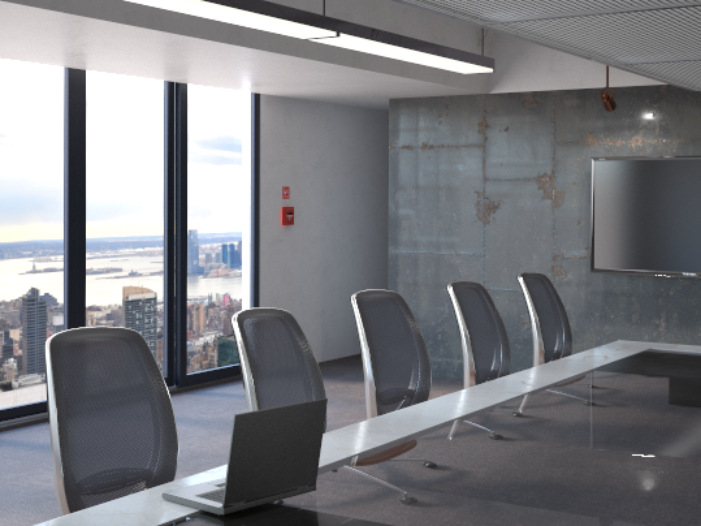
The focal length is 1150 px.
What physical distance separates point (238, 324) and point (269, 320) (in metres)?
0.20

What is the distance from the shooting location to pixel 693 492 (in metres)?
3.48

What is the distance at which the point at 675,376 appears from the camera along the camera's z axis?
5.73 meters

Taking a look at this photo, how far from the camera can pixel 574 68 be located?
32.1 feet

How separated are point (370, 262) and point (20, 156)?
16.2 feet

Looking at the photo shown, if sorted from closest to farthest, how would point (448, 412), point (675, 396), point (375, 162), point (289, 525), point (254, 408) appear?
point (289, 525) < point (254, 408) < point (448, 412) < point (675, 396) < point (375, 162)

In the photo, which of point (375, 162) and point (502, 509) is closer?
point (502, 509)

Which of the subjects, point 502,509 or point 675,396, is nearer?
point 502,509

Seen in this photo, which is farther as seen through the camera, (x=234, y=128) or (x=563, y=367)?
(x=234, y=128)

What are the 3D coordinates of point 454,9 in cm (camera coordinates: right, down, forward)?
(39, -95, 430)

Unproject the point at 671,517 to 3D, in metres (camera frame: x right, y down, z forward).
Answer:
(0.87, 0.69, 3.21)

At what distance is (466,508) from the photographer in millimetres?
3265

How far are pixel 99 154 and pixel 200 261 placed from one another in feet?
4.82

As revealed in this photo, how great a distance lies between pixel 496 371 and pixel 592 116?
412cm

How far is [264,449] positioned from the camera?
10.5ft

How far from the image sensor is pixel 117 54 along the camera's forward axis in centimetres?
735

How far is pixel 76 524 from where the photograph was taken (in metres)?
3.03

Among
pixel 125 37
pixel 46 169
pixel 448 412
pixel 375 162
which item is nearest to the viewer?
pixel 448 412

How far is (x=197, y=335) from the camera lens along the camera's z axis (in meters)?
9.78

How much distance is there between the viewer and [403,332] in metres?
5.59

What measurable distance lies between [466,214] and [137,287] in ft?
9.97

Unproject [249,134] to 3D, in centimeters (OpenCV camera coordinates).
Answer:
(-91, -115, 1032)

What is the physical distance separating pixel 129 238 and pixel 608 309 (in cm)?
399
